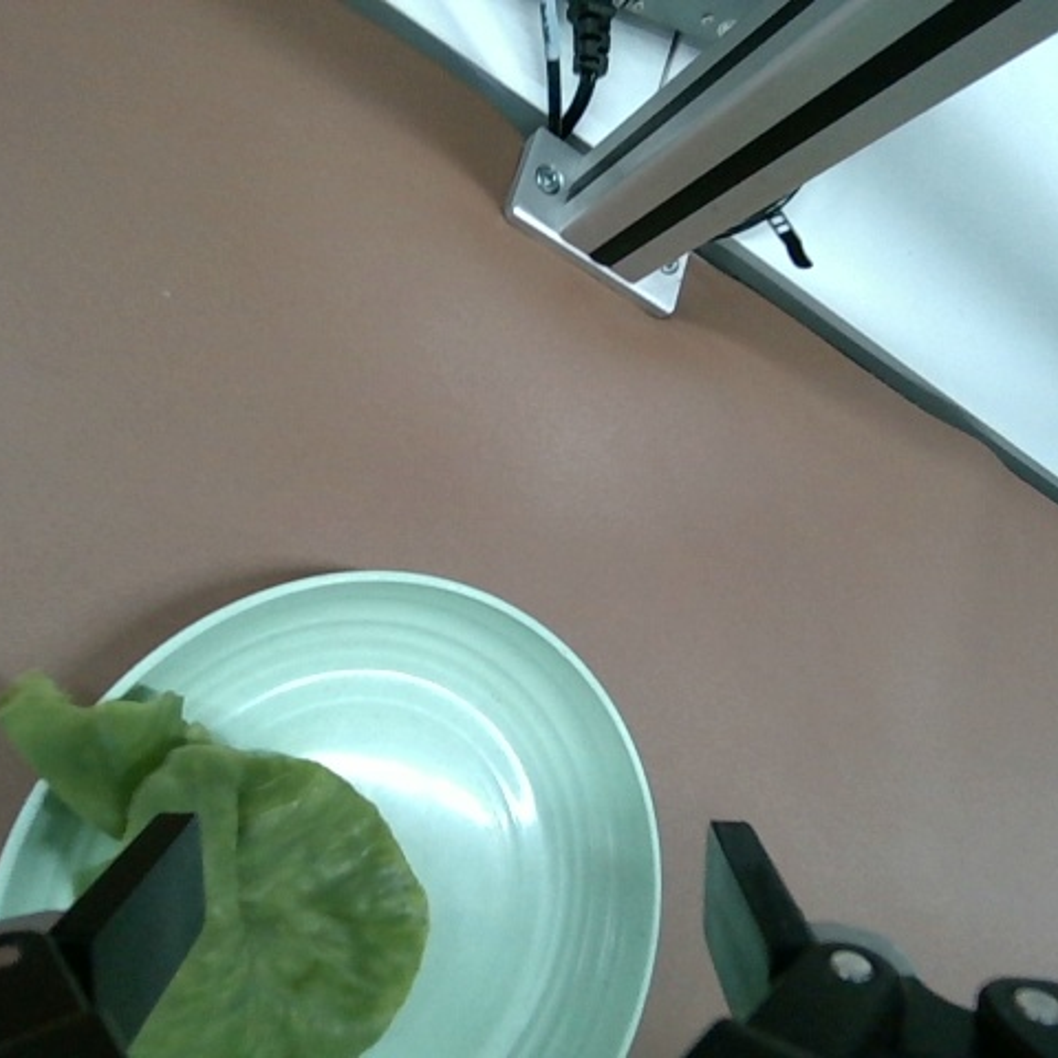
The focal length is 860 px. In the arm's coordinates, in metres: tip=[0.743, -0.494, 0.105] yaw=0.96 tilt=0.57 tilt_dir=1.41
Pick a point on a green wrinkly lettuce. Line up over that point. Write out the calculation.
Green wrinkly lettuce: at (298, 968)
Going straight down, the gripper lands at: (312, 801)
Gap right in the picture ≈ -0.002 m
Gap up in the picture ≈ -0.046 m
Picture right, in the arm's axes = (cos(yaw), sin(yaw)) = (cos(0.96), sin(0.96)) = (0.574, 0.819)
Picture up, in the arm's axes = (-sin(yaw), cos(yaw)) = (-0.819, 0.574)
Move = gap right × picture right + gap up × picture up = -0.002 × (0.574, 0.819) + (-0.046) × (-0.819, 0.574) = (0.037, -0.028) m
Goal = tip + move = (0.743, -0.494) + (0.037, -0.028) = (0.780, -0.522) m
Length of the move = √(0.037² + (-0.028)²) = 0.046 m
Lined up before the move (within 0.02 m)? 0.046 ≥ 0.02, so no
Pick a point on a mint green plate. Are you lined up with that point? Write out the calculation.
Mint green plate: at (406, 682)
Going straight down, the gripper lands at: (312, 801)
Gap right in the picture ≈ 0.031 m
Gap up in the picture ≈ 0.033 m
Picture right, in the arm's axes = (cos(yaw), sin(yaw)) = (cos(0.96), sin(0.96)) = (0.574, 0.819)
Picture up, in the arm's axes = (-sin(yaw), cos(yaw)) = (-0.819, 0.574)
Move = gap right × picture right + gap up × picture up = 0.031 × (0.574, 0.819) + 0.033 × (-0.819, 0.574) = (-0.009, 0.044) m
Goal = tip + move = (0.743, -0.494) + (-0.009, 0.044) = (0.734, -0.450) m
Length of the move = √((-0.009)² + 0.044²) = 0.045 m
Lined up (within 0.02 m)? 0.045 ≥ 0.02, so no
